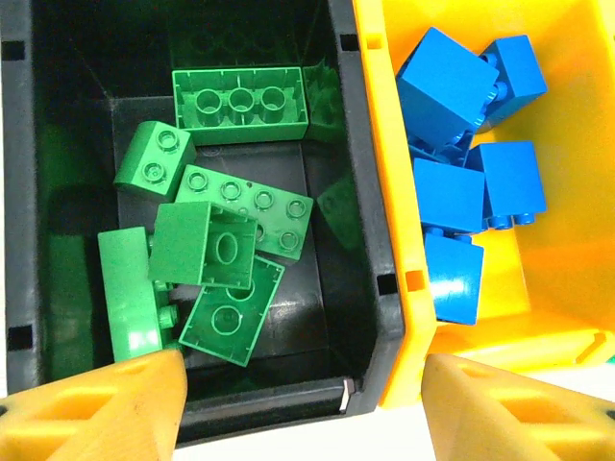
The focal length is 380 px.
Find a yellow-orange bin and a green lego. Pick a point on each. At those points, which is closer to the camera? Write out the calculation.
Yellow-orange bin: pixel (548, 290), depth ≈ 20.3 cm
Green lego: pixel (225, 322), depth ≈ 17.0 cm
Compare the depths: 17.0 < 20.3
Closer: green lego
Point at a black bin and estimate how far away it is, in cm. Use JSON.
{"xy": [88, 64], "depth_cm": 16.6}
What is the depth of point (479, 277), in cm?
18.0
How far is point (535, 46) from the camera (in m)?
0.189
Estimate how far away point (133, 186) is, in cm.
17.0
